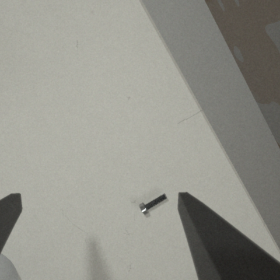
Input: What's the range from the camera to point (17, 17)?
Output: 20.9 centimeters from the camera.
Input: Of the two, point (218, 109) and point (162, 170), which is closest to the camera?
Output: point (162, 170)
Input: What distance separates the bolt near (152, 204) from the camera?
Output: I'd estimate 24.2 centimeters.
Input: For this image, determine the depth of point (201, 107).
Output: Around 108.2 centimeters.
Input: Estimate how far from the lens point (136, 241) is.
Output: Roughly 25.7 centimeters from the viewpoint.
Input: Could you estimate how far point (224, 207) is from the camera?
Output: It's roughly 25.3 centimeters from the lens.
Input: depth of point (171, 80)
Output: 22.6 centimeters.
